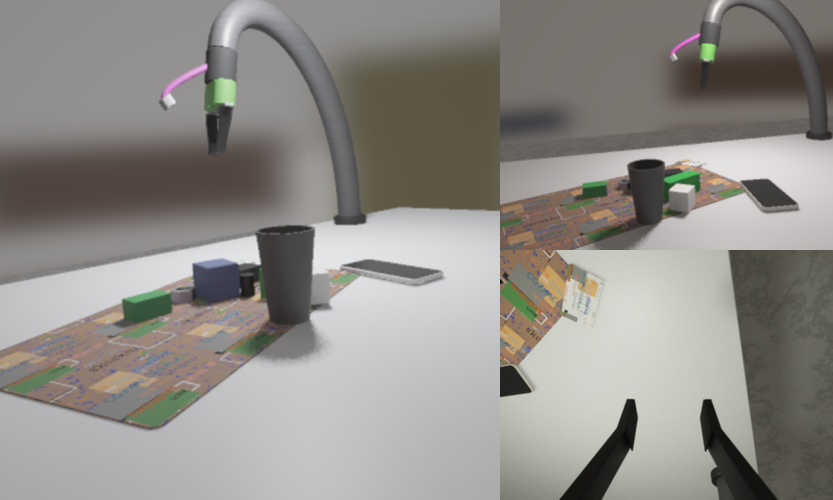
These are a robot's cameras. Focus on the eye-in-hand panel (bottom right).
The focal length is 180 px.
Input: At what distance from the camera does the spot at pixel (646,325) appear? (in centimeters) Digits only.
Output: 31.4
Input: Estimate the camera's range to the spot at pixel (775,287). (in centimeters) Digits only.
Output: 91.6
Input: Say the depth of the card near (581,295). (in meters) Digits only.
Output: 0.294
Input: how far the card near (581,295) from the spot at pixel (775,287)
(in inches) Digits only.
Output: 38.6
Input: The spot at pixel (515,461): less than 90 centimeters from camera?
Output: yes
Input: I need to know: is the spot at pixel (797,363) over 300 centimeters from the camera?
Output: no
